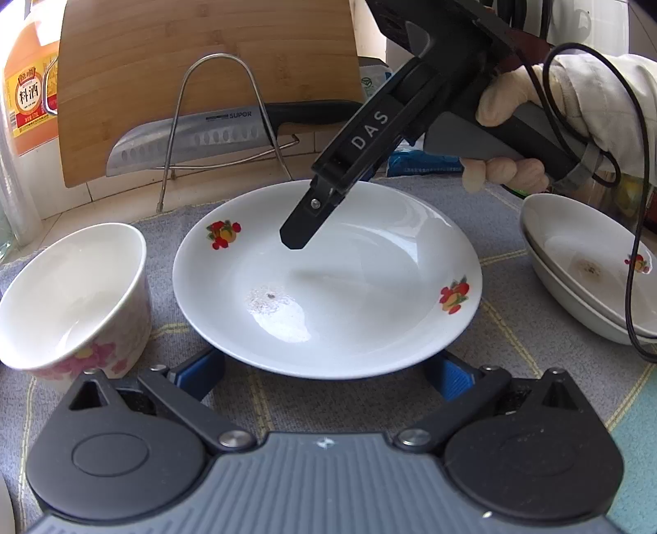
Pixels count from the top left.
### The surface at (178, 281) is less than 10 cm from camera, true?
No

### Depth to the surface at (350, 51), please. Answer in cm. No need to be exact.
Its depth is about 29 cm.

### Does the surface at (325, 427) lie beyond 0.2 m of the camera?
No

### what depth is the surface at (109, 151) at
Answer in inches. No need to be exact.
Somewhere near 9 in.

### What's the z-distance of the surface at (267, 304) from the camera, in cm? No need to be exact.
Around 18 cm.

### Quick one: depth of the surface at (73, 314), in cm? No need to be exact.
Maybe 15 cm.

